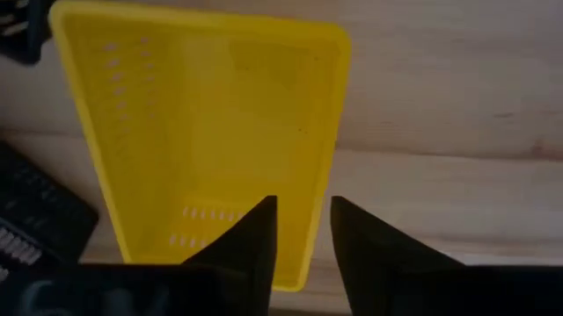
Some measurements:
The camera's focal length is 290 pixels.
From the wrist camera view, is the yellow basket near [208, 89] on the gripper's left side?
yep
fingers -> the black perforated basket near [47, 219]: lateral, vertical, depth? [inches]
Move the gripper 8.1in left, 2.7in down and 4.2in forward.
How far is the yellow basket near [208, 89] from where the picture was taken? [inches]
Around 6.9in.
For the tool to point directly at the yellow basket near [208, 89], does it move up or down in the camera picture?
Up, in its own frame.
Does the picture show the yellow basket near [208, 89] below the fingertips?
Nope.
